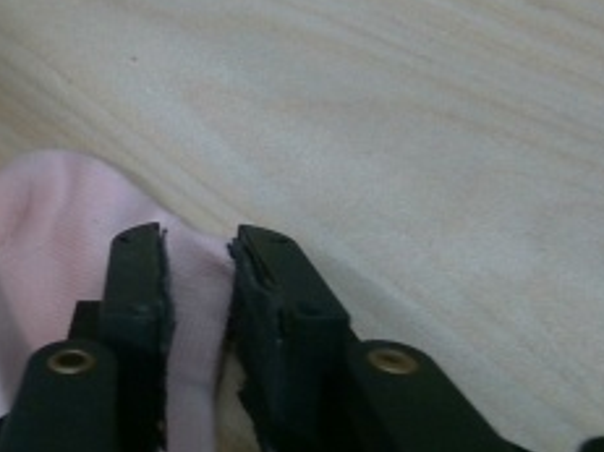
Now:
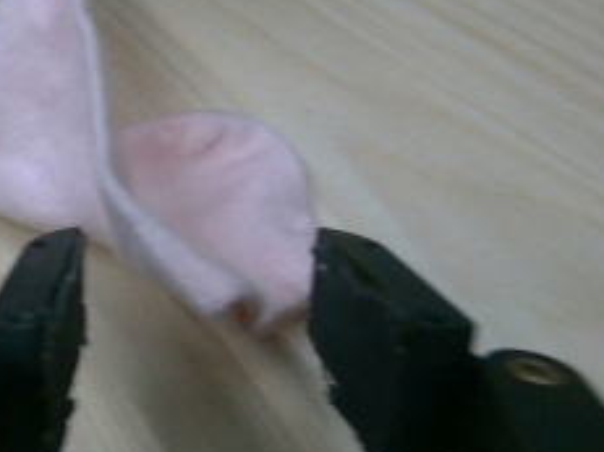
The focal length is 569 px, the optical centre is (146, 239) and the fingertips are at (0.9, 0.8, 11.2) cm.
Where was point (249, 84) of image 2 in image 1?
[65, 42]
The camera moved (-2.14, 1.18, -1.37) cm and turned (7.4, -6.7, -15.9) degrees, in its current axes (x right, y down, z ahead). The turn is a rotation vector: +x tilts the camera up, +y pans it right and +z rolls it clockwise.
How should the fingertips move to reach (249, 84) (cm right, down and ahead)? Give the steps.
Same point in image 1: (65, 42)
Lens distortion: small
With the camera's turn undone = (65, 42) rotated by (-7.4, 6.7, 15.9) degrees = (178, 116)
Parallax in x = 178 - 249 = -71 px
Pixels from centre = 178 - 146 = 32 px
Depth = (focal length * move right - pixels from centre * move ahead) / parallax = (569 * (-2.14) - 32 * (-1.37)) / (-71) = (-1217.66 - (-43.84)) / (-71) = -1173.82 / (-71) = 16.5 cm
Right of the camera = (x - centre x) * depth / focal length = (249 - 146) * 16.5 / 569 = 3.0 cm
Down from the camera = (y - centre y) * depth / focal length = (84 - 239) * 16.5 / 569 = -4.5 cm
From the fingertips = (right, down, depth) - fingertips = (3.0, -4.5, 16.5) - (0.9, 0.8, 11.2) = (2.1, -5.3, 5.3) cm
Between the fingers? no
